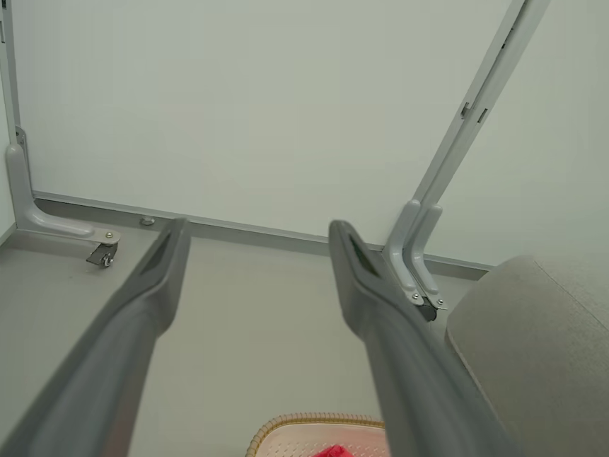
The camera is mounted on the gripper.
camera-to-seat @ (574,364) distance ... 51.5 cm
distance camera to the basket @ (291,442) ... 46.8 cm
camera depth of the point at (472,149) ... 89.1 cm
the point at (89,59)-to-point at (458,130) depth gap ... 26.2 cm
